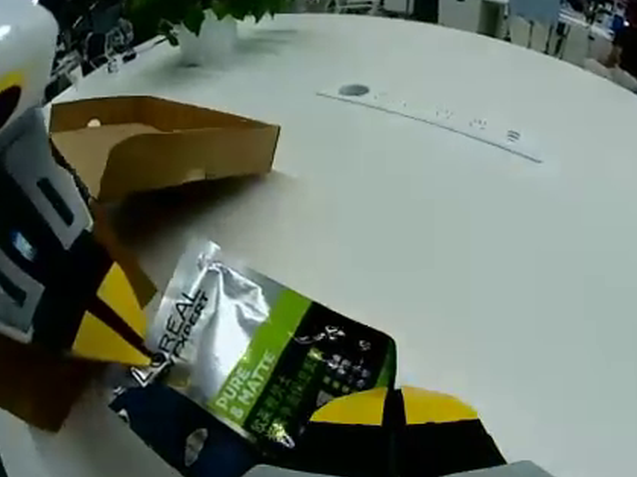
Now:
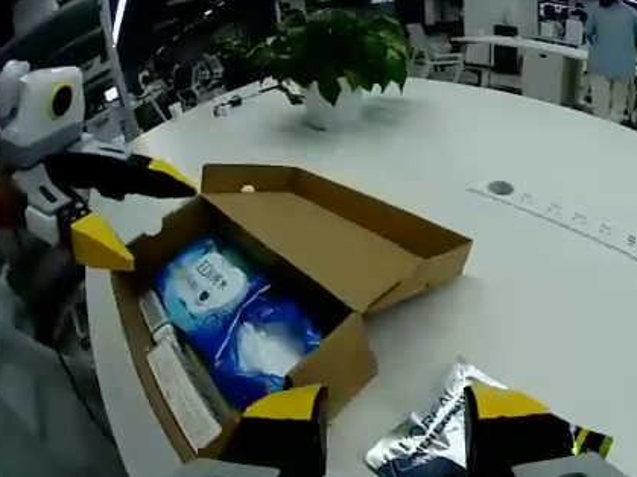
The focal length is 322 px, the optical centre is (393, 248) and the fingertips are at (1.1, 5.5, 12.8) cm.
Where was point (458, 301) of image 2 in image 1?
[263, 198]
